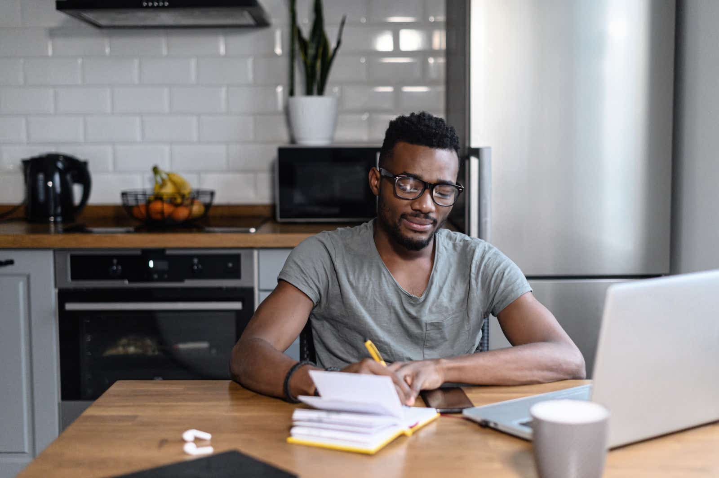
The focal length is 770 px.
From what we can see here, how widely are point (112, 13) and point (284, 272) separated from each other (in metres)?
1.73

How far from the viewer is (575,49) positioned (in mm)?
2615

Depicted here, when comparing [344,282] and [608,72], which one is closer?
[344,282]

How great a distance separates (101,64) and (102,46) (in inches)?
3.0

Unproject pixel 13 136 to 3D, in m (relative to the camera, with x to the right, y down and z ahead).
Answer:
(-1.52, -0.45, 3.36)

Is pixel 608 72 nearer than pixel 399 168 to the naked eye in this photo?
No

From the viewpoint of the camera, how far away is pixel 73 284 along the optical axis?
2.72 metres

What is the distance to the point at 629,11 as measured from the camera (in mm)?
2621

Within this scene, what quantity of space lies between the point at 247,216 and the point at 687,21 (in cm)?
190

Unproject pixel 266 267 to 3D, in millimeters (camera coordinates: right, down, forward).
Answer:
(-329, 100, 2715)

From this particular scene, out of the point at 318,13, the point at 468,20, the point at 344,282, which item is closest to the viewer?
the point at 344,282

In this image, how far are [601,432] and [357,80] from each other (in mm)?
2617

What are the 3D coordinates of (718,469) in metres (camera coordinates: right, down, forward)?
(0.48, 0.31, 1.02)

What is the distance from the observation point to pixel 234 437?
1.12 m

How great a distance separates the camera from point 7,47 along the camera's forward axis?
331 centimetres

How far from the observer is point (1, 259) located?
8.91 feet

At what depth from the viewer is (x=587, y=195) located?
265 cm

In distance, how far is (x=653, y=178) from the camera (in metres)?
2.68

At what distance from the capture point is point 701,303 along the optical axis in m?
1.02

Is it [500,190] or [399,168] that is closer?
[399,168]

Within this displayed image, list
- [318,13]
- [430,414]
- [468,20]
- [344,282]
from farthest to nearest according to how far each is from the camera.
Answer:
[318,13]
[468,20]
[344,282]
[430,414]

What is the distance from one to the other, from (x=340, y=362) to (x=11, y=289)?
1.51 metres

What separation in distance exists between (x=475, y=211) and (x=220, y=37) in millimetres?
1464
